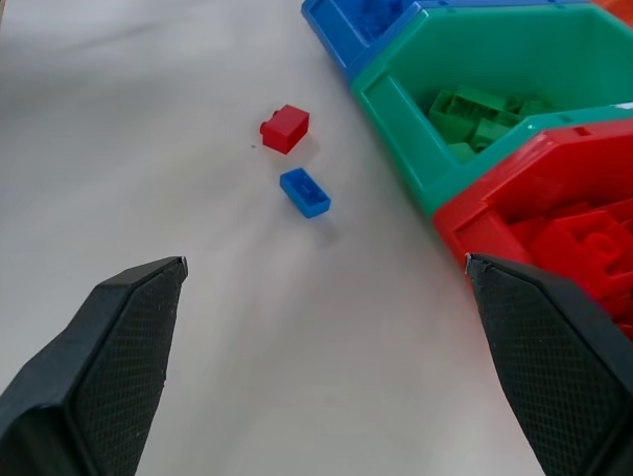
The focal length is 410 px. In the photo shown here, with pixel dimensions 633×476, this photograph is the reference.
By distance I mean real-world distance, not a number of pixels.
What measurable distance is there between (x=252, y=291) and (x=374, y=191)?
0.333 ft

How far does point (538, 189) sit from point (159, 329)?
183 mm

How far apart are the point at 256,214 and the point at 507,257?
13.4 cm

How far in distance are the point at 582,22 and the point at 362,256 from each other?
0.747 feet

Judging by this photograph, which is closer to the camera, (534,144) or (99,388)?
(99,388)

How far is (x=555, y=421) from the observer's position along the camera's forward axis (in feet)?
0.227

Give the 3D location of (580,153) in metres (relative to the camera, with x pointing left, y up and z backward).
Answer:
(-0.119, 0.038, -0.187)

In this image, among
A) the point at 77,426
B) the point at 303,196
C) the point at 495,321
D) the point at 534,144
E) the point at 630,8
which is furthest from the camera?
the point at 630,8

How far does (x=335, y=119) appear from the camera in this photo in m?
0.298

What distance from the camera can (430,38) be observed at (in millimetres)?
254

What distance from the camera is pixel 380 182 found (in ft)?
0.874

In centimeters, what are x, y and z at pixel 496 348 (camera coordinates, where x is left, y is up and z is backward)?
(-3.8, -2.4, -8.9)

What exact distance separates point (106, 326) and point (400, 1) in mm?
373

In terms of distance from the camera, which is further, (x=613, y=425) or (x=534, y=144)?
(x=534, y=144)

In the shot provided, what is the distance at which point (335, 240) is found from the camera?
237mm

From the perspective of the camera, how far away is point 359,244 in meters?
0.238

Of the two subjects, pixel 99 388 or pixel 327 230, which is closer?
pixel 99 388

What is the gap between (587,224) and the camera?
0.571 ft

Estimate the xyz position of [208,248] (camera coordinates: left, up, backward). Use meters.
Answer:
(0.059, -0.006, -0.223)

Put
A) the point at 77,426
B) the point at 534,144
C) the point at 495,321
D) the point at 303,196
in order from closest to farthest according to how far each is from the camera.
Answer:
1. the point at 77,426
2. the point at 495,321
3. the point at 534,144
4. the point at 303,196

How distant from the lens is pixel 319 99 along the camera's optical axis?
31.0cm

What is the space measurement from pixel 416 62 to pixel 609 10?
200 millimetres

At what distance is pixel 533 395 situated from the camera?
7.5 cm
